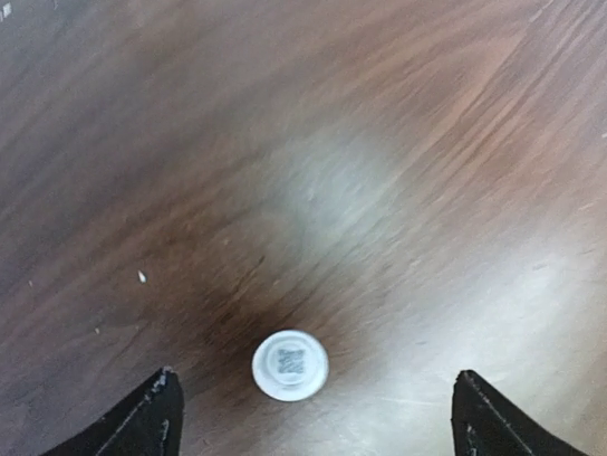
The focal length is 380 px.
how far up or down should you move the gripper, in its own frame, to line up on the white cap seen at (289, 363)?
It's 42 mm down in the gripper's frame.
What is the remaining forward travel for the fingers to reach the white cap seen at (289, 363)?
That'd be 47 mm.
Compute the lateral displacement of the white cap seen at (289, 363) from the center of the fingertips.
It comes to 12 mm left.
